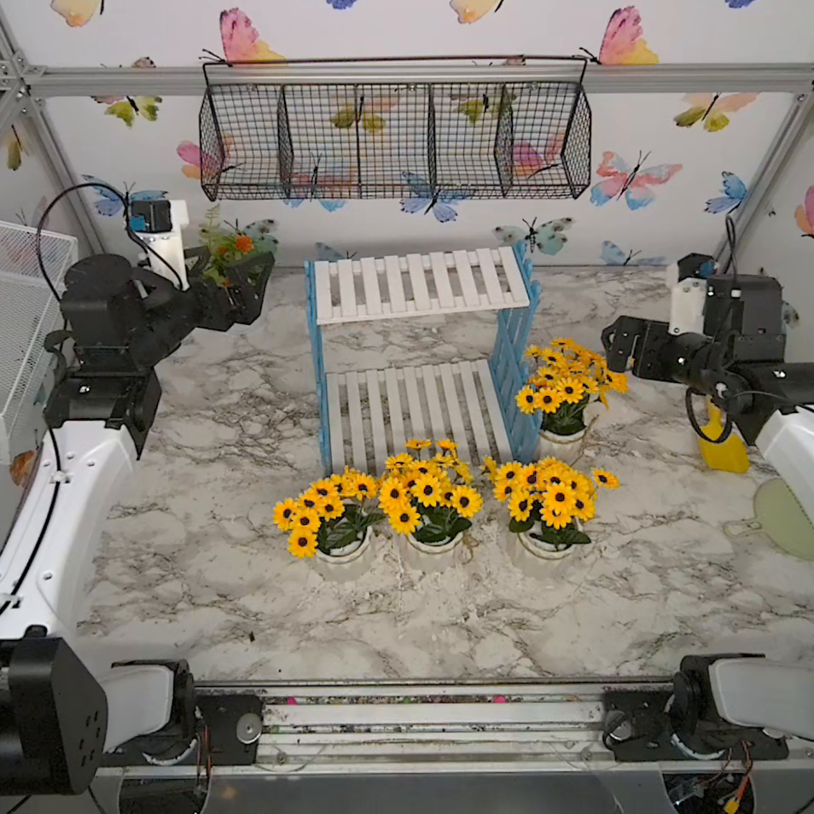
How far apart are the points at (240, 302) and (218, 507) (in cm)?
40.1
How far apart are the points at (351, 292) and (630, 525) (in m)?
0.518
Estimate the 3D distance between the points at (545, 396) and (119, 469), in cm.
53.7
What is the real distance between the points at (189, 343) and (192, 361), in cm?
3.7
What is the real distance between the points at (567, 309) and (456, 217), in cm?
26.6
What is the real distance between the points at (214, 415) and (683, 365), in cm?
69.4
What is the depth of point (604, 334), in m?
0.807
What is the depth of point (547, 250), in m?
1.249
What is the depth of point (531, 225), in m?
1.204
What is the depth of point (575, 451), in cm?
93.8
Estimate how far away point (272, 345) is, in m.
1.128
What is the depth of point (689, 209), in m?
1.172
